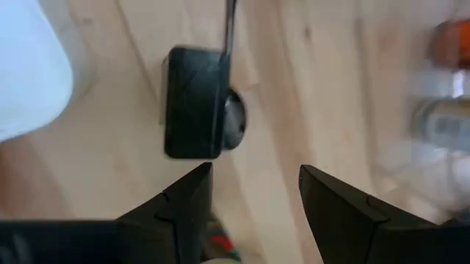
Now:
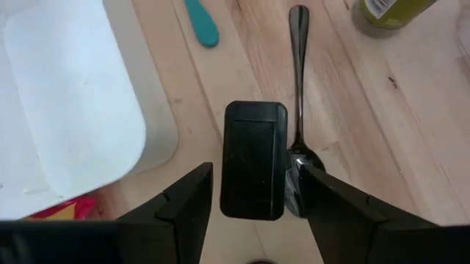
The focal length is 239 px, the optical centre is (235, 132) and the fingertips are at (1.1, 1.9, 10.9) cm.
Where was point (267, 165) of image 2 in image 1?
[209, 115]
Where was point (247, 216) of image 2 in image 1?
[190, 156]
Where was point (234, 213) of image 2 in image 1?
[179, 155]
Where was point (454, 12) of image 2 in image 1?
out of view
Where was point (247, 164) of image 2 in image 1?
[191, 114]
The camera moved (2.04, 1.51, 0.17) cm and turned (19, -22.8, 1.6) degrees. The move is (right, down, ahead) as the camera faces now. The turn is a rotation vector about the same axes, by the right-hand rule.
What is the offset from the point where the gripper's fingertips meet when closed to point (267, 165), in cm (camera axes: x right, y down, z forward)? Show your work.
In image 1: (209, 115)
Lens distortion: small
Without the rotation = (209, 115) rotated by (-19, 22.8, -1.6) degrees = (309, 197)
Parallax in x = 309 - 267 = 42 px
Pixels from centre = 309 - 235 = 74 px
Depth = (focal length · move right - pixels from centre · move ahead) / parallax = (239 · 2.04 - 74 · 0.17) / 42 = (487.56 - 12.58) / 42 = 474.98 / 42 = 11.3 cm
Right of the camera = (x - centre x) · depth / focal length = (267 - 235) · 11.3 / 239 = 1.5 cm
Down from the camera = (y - centre y) · depth / focal length = (165 - 132) · 11.3 / 239 = 1.6 cm
From the fingertips = (right, down, depth) - fingertips = (1.5, 1.6, 11.3) - (1.1, 1.9, 10.9) = (0.4, -0.3, 0.4) cm
Would closing now pinch that exact spot? yes
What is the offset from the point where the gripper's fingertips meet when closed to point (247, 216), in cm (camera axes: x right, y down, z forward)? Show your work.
In image 1: (190, 156)
Lens distortion: small
Without the rotation = (190, 156) rotated by (-19, 22.8, -1.6) degrees = (290, 244)
Parallax in x = 290 - 247 = 43 px
Pixels from centre = 290 - 235 = 55 px
Depth = (focal length · move right - pixels from centre · move ahead) / parallax = (239 · 2.04 - 55 · 0.17) / 43 = (487.56 - 9.35) / 43 = 478.21 / 43 = 11.1 cm
Right of the camera = (x - centre x) · depth / focal length = (247 - 235) · 11.1 / 239 = 0.6 cm
Down from the camera = (y - centre y) · depth / focal length = (216 - 132) · 11.1 / 239 = 3.9 cm
From the fingertips = (right, down, depth) - fingertips = (0.6, 3.9, 11.1) - (1.1, 1.9, 10.9) = (-0.5, 2.0, 0.2) cm
Would closing now pinch that exact spot? no
